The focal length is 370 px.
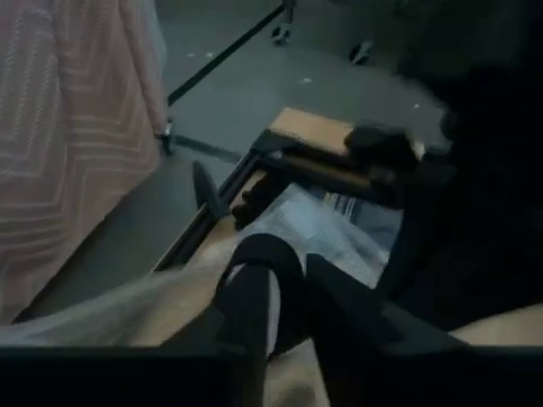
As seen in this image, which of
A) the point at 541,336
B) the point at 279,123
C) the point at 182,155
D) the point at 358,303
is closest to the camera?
the point at 358,303

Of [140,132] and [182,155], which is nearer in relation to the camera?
[140,132]

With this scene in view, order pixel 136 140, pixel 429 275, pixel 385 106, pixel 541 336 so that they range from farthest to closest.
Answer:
pixel 385 106 > pixel 136 140 > pixel 541 336 > pixel 429 275

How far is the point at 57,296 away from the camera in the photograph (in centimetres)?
109.2

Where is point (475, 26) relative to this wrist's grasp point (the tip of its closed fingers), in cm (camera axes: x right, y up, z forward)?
(6.0, 7.7, 1.0)

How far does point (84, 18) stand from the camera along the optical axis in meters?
0.885

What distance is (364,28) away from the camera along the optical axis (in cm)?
292.1

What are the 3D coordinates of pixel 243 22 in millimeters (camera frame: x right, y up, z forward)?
(-226, 1459, 2935)

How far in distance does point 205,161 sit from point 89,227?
26.43 inches

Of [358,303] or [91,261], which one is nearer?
[358,303]

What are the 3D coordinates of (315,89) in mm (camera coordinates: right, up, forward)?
(261, 690, 2242)

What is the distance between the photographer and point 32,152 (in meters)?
0.854

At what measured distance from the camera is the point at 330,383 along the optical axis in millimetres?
82

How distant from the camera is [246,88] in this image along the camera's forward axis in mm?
2197

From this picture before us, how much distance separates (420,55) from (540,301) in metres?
0.107

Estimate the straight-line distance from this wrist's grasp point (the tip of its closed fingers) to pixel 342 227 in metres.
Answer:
0.353

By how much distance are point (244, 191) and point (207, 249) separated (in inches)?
4.21

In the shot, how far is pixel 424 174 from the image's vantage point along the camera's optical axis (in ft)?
0.532

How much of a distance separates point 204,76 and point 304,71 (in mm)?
652

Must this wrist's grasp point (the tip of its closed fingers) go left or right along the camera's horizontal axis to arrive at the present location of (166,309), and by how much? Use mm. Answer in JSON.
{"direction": "left", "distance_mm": 118}

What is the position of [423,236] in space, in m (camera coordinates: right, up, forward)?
(0.064, -0.014, 0.156)

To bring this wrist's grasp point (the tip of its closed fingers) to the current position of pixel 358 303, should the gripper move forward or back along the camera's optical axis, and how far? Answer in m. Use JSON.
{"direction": "back", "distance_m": 0.035}

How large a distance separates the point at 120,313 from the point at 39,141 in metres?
0.691

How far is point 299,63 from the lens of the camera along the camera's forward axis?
2471 millimetres

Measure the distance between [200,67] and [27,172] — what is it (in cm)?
171.3

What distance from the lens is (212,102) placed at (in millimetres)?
2071

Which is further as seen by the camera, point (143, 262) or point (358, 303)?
point (143, 262)
